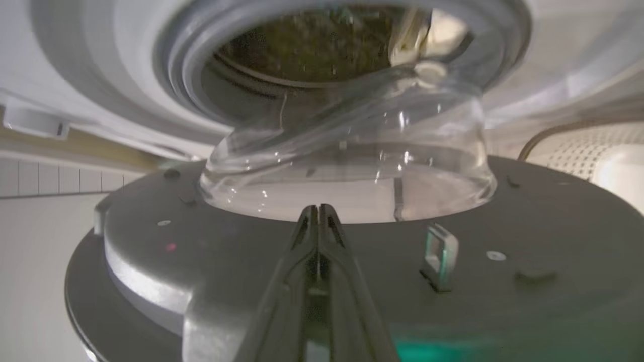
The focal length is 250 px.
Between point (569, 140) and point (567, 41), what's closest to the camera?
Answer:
point (567, 41)
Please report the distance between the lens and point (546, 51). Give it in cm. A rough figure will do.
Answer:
22 cm
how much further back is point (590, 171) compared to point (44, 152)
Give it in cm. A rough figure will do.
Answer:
12 cm
